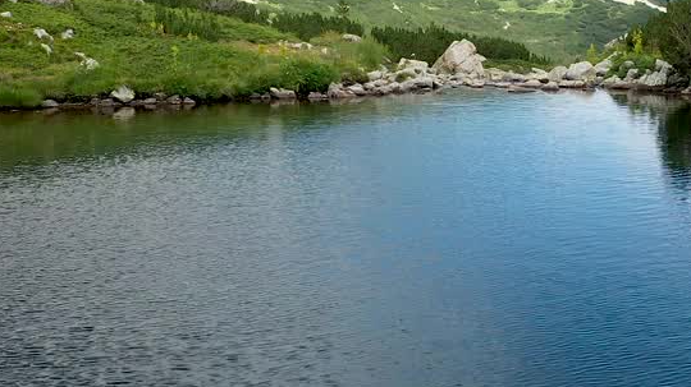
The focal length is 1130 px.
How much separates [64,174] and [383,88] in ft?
118

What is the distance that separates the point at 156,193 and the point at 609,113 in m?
28.3

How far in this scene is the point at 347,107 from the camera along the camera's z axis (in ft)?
193

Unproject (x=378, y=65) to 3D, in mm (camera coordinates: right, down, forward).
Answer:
(2268, -8646, 77106)

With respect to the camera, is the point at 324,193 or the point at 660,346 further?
the point at 324,193

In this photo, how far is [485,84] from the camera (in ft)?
249

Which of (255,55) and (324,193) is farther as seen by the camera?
(255,55)

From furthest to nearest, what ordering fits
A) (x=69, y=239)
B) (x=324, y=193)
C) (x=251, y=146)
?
1. (x=251, y=146)
2. (x=324, y=193)
3. (x=69, y=239)

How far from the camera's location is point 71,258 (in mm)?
23148

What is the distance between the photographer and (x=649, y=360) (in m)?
15.3

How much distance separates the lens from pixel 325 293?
1978 centimetres

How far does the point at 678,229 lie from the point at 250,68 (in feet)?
146

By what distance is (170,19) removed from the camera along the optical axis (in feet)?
242

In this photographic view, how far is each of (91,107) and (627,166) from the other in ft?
109

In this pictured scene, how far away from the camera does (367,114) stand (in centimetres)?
5467

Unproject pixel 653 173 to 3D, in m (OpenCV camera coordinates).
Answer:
(8.95, -0.59, 32.24)

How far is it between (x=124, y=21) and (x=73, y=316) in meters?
54.3

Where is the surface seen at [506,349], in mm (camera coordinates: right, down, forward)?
(2314, 2255, 16249)

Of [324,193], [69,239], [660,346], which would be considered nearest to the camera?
[660,346]

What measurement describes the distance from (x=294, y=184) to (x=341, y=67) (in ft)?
132

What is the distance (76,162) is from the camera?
122 ft

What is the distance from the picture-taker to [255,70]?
2581 inches
